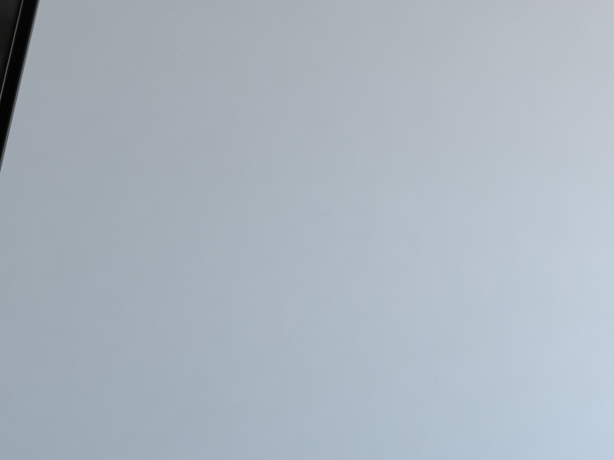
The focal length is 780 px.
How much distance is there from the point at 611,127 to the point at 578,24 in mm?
253

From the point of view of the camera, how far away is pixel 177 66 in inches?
57.8

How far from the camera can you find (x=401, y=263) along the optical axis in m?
1.63

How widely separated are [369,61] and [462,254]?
1.51ft

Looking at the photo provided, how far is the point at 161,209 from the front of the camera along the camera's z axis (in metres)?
1.47

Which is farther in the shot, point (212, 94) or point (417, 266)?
point (417, 266)

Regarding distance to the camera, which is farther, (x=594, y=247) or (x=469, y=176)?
(x=594, y=247)

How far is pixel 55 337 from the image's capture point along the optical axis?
1423 mm

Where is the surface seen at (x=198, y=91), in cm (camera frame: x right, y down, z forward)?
(-20, -26, 148)

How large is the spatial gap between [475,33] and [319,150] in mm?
441

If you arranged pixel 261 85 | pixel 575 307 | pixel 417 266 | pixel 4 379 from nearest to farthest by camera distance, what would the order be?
pixel 4 379 → pixel 261 85 → pixel 417 266 → pixel 575 307

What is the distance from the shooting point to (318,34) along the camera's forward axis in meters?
1.55

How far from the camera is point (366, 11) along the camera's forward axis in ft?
5.19

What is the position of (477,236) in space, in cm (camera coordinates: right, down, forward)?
(38, 1, 169)

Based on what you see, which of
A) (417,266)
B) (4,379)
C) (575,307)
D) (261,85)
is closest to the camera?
(4,379)

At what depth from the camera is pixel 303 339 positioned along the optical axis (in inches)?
61.9

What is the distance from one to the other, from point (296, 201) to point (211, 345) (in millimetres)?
323

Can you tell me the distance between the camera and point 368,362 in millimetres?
1619

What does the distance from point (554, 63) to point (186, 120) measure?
0.84 meters

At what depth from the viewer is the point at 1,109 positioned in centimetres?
279

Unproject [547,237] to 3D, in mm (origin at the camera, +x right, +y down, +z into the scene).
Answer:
(550, 18, 1749)

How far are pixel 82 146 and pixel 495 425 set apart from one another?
105cm

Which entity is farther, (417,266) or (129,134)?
(417,266)
